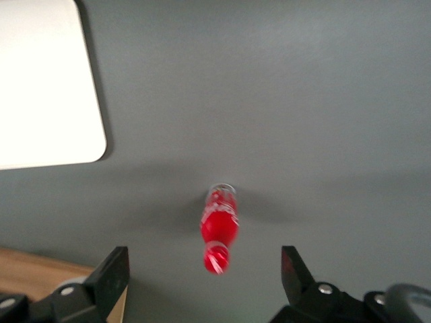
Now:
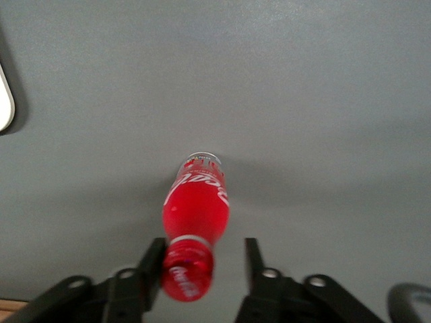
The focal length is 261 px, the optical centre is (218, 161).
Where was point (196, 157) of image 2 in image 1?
[219, 188]
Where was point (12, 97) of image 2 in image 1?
[105, 135]
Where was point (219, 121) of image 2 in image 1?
[237, 164]
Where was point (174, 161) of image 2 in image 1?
[204, 186]
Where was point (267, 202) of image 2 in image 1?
[263, 219]
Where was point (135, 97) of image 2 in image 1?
[183, 144]
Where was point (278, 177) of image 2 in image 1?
[272, 204]
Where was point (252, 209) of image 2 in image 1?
[253, 223]
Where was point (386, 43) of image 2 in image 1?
[353, 125]
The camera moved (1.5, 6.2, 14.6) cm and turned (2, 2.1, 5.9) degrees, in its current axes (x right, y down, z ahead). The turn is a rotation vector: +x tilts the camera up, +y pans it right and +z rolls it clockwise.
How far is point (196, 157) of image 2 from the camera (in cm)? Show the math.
In image 1: (219, 188)
Lens distortion: small
Without the rotation = (219, 188) rotated by (-2, -2.1, -5.9) degrees = (213, 197)
Parallax in y = 197 - 157 = 40 px
Pixels from centre = 197 - 161 = 36 px
Depth = (focal length * move down - pixels from centre * move ahead) / parallax = (261 * 6.2 - 36 * 14.6) / 40 = (1618.2 - 525.6) / 40 = 1092.6 / 40 = 27.3 cm
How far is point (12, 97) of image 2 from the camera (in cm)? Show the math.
In image 1: (105, 135)
Lens distortion: small
Without the rotation = (105, 135) rotated by (-2, -2.1, -5.9) degrees = (92, 156)
Parallax in x = 92 - 12 = 80 px
Pixels from centre = 92 - 218 = -126 px
Depth = (focal length * move right - pixels from centre * move ahead) / parallax = (261 * 1.5 - (-126) * 14.6) / 80 = (391.5 - (-1839.6)) / 80 = 2231.1 / 80 = 27.9 cm
